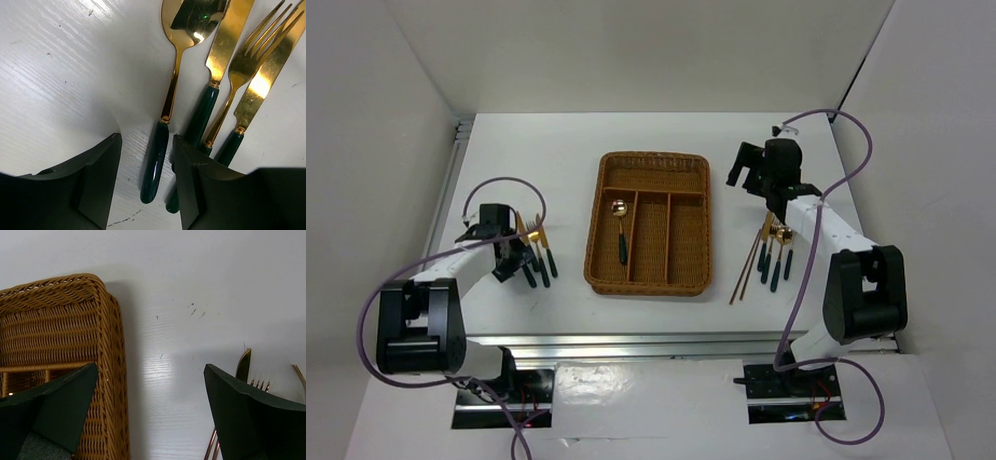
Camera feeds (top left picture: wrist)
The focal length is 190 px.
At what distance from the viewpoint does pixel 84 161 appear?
0.088m

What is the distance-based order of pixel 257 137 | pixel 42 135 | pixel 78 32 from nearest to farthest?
pixel 78 32, pixel 42 135, pixel 257 137

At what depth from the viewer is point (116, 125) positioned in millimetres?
146

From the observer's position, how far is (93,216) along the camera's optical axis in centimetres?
8.5

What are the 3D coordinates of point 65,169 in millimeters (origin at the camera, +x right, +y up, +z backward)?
(-36, -22, -76)

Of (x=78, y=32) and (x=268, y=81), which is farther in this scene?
(x=268, y=81)

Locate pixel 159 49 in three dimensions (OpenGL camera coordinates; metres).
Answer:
(0.004, 0.046, -0.127)

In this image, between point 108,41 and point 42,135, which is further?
point 42,135

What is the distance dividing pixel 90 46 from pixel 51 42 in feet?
0.076

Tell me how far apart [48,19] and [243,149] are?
18.3 cm

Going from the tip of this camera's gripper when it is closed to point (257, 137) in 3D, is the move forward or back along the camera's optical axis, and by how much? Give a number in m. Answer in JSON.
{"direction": "forward", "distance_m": 0.022}

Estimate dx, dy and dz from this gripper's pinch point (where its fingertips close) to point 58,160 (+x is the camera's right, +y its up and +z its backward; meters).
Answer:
(-0.071, -0.019, -0.003)

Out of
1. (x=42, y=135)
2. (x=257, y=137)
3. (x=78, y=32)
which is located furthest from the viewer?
(x=257, y=137)

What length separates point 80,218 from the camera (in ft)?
0.238

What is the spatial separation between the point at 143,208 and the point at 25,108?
0.455ft

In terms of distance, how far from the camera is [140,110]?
144 millimetres

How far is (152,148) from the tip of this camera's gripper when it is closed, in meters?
0.013

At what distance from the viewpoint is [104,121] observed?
0.471 feet

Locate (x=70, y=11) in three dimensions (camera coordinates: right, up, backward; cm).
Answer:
(-4.9, 6.3, -11.1)

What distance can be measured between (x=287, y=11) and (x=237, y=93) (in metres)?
0.063

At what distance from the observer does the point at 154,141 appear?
152 millimetres

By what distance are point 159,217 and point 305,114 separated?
0.565 feet

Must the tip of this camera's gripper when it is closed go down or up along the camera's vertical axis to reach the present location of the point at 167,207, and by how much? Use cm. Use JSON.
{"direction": "down", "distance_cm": 7.3}

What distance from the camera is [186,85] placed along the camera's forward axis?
0.140 m

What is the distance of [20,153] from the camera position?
0.474ft

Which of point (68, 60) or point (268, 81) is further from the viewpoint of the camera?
point (268, 81)
